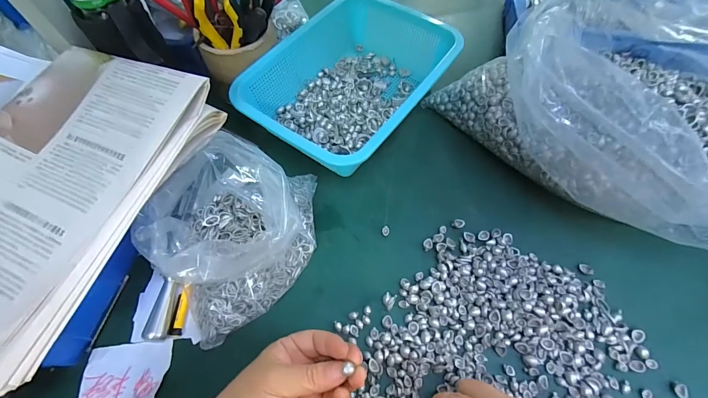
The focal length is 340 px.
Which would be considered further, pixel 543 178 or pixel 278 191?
pixel 543 178

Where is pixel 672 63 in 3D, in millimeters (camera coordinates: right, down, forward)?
(386, -165, 406)

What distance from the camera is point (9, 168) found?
0.975 feet

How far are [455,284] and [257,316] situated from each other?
0.204 m

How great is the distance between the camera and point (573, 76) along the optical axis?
14.69 inches

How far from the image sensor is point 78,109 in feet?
1.051

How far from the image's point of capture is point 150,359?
31.9cm

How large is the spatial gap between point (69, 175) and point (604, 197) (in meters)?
0.500

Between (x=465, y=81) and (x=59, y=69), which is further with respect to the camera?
(x=465, y=81)

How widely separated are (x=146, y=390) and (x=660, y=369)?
1.529ft

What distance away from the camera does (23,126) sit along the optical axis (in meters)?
0.318

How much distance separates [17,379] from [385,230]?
31.7cm

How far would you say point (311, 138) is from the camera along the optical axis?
435mm

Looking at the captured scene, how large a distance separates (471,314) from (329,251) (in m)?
0.157

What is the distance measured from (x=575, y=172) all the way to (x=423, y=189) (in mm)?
156

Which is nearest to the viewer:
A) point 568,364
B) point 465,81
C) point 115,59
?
point 568,364

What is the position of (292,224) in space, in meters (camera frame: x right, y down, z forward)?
(-0.059, 0.025, 0.322)

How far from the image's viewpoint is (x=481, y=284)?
34.3 cm

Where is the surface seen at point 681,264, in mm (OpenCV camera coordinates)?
(332, 66, 340)

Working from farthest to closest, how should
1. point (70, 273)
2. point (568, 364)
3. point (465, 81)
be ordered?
1. point (465, 81)
2. point (568, 364)
3. point (70, 273)

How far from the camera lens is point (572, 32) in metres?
0.346

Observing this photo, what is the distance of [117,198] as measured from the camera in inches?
11.01

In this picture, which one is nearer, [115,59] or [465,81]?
[115,59]
